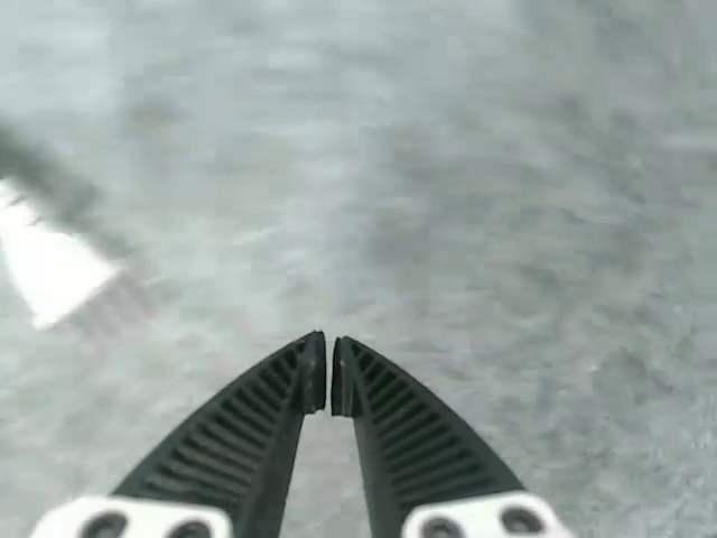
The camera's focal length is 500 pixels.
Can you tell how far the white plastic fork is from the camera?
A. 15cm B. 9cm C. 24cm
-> A.
